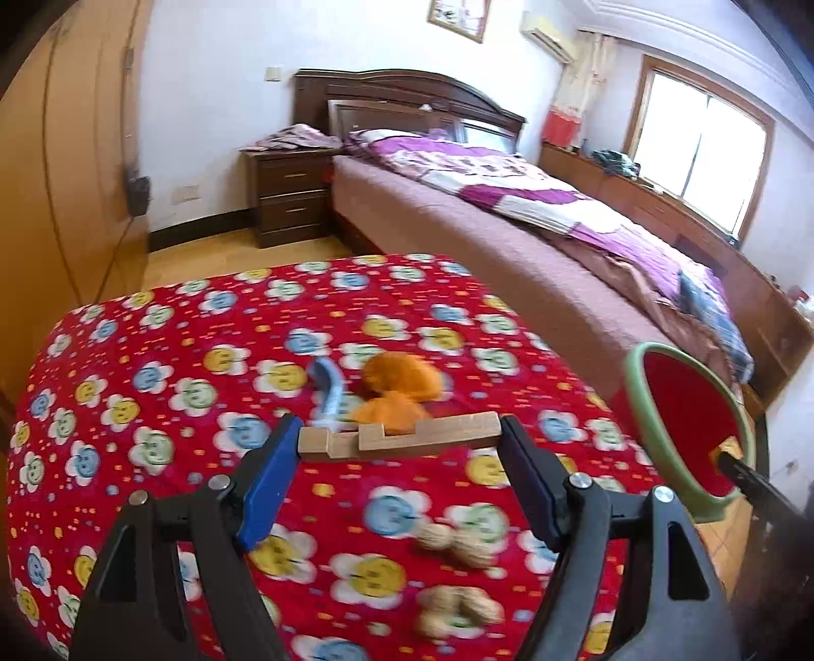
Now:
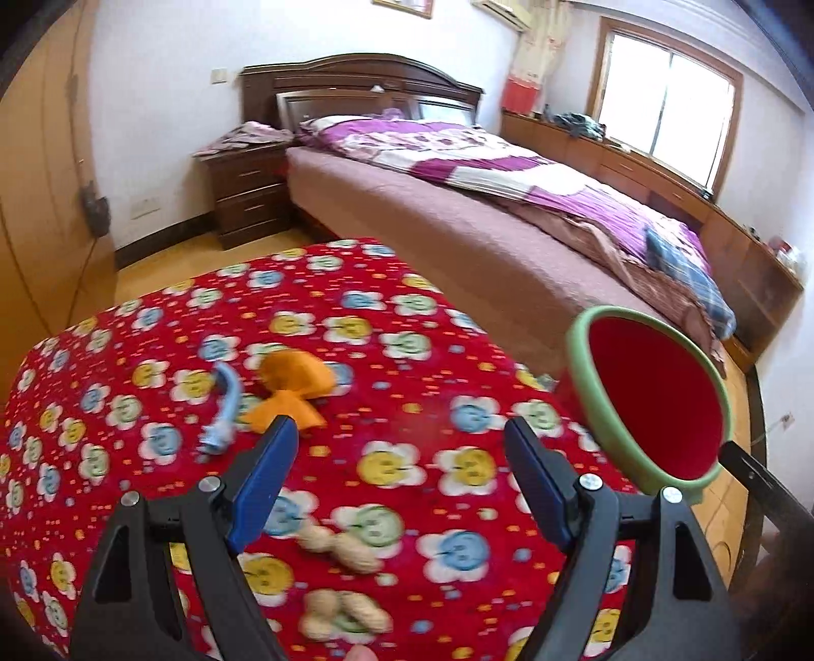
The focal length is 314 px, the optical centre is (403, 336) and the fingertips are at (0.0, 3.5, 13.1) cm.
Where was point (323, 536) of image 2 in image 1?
[444, 533]
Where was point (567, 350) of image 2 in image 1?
[623, 379]
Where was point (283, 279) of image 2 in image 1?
[369, 283]
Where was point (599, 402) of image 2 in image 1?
[654, 426]
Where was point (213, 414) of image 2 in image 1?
[310, 410]
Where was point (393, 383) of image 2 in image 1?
[489, 394]
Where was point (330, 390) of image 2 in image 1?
[439, 395]
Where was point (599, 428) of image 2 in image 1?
[652, 447]
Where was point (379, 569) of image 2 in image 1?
[491, 563]
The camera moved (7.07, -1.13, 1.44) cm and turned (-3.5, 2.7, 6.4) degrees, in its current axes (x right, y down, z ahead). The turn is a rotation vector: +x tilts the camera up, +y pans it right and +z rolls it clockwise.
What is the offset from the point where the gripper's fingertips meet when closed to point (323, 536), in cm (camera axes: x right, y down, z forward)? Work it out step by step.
Match in image 1: (444, 533)
Lens distortion: too large to triangulate
Estimated depth ~ 14.1 cm
Right of the camera ~ -4.3 cm
Down from the camera ~ 10.8 cm
Offset = (right, down, depth) - fingertips = (-4.3, 10.8, 14.1) - (0.0, 3.5, 13.1) = (-4.3, 7.3, 1.0) cm
Between the fingers? no
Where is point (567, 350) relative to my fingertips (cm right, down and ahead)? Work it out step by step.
Match in image 1: (623, 379)
Lens distortion: too large to triangulate
Estimated depth ~ 26.5 cm
Right of the camera ~ 15.4 cm
Down from the camera ~ 1.3 cm
Offset = (right, down, depth) - fingertips = (15.4, 1.3, 26.5) - (0.0, 3.5, 13.1) = (15.4, -2.2, 13.4) cm
Between the fingers? no
